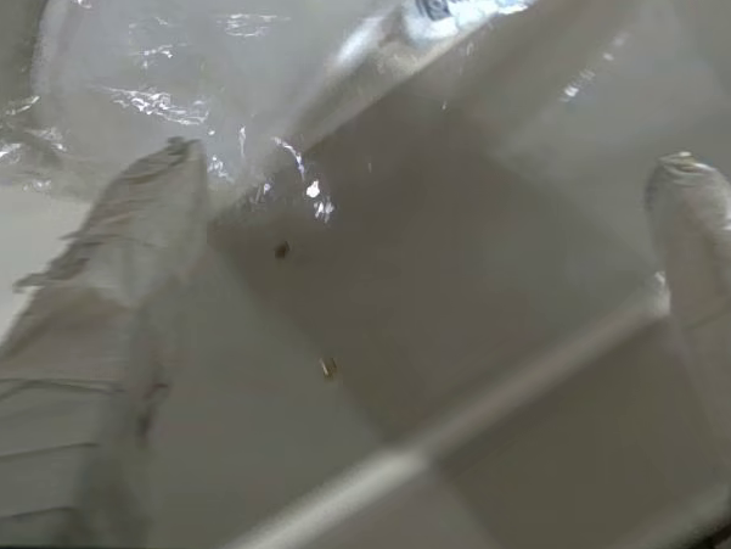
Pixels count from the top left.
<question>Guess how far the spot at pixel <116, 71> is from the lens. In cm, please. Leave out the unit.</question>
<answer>25.1</answer>
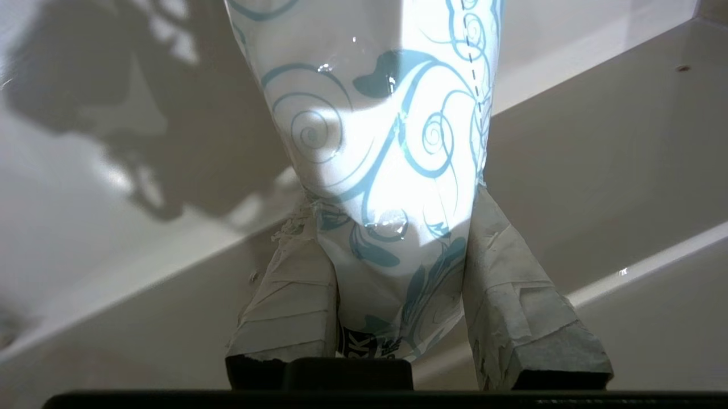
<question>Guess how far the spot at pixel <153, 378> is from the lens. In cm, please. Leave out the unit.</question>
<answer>23.2</answer>
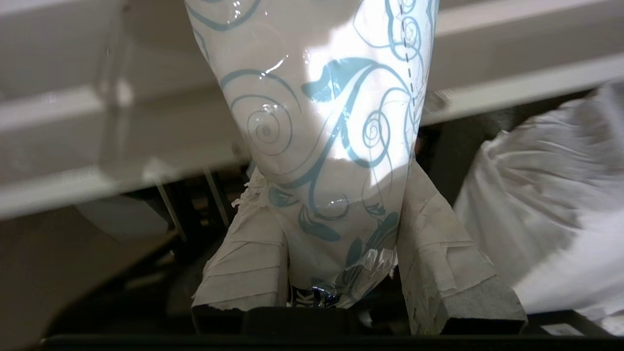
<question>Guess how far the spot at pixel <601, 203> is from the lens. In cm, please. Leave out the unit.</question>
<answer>52.4</answer>
